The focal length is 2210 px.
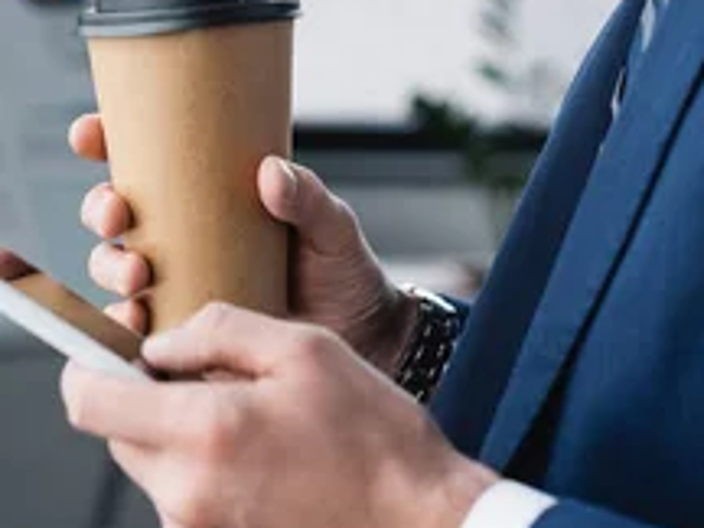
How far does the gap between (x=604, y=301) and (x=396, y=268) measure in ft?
11.0

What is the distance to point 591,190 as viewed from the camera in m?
0.91

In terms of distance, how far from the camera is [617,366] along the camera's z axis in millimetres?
880

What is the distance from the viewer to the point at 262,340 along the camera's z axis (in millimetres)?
782

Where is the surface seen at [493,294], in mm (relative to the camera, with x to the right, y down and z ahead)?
(63, 14, 990)

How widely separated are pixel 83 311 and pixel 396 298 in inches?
14.5

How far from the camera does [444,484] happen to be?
0.80 metres

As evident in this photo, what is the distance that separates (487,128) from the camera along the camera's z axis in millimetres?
4773

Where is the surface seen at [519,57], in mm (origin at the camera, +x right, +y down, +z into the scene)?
(368, -456, 4928)

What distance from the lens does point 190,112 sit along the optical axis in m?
0.85

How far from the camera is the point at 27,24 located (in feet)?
10.9

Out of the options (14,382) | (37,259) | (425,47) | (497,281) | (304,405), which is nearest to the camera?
(304,405)

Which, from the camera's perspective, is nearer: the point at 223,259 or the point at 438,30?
the point at 223,259

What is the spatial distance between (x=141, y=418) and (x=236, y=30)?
0.53ft

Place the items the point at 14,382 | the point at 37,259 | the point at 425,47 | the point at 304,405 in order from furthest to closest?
the point at 425,47, the point at 14,382, the point at 37,259, the point at 304,405

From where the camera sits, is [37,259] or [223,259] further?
[37,259]

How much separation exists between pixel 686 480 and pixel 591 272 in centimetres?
9

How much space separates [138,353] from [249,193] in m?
0.09

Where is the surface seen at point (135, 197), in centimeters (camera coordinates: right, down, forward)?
(-9, -3, 90)

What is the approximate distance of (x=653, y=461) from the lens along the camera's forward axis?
0.88m

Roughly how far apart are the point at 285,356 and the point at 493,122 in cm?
422

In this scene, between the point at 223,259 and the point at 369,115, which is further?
the point at 369,115

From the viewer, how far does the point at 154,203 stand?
888 millimetres
